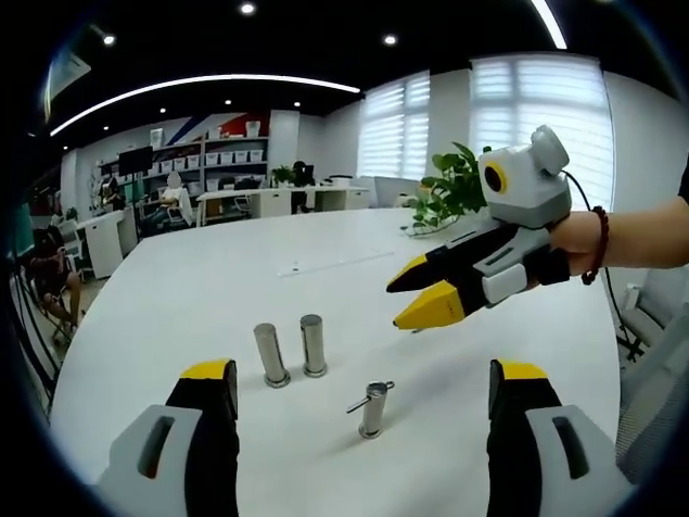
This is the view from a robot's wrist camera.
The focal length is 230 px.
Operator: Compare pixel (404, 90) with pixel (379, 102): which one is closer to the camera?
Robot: Pixel (404, 90).
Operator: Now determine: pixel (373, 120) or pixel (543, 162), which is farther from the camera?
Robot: Pixel (373, 120).
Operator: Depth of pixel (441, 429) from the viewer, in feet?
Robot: 0.5 ft.
